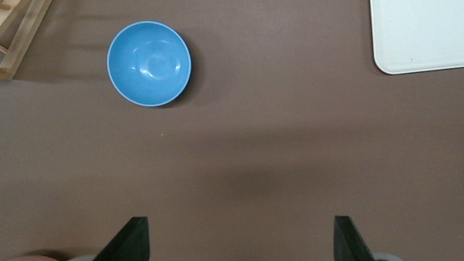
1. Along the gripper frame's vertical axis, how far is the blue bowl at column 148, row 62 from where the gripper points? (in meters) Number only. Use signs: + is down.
-0.101
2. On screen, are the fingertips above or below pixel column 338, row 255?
above
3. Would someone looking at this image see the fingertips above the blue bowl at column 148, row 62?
no
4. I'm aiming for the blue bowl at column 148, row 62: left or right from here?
left
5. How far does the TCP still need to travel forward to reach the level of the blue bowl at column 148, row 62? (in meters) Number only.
0.379
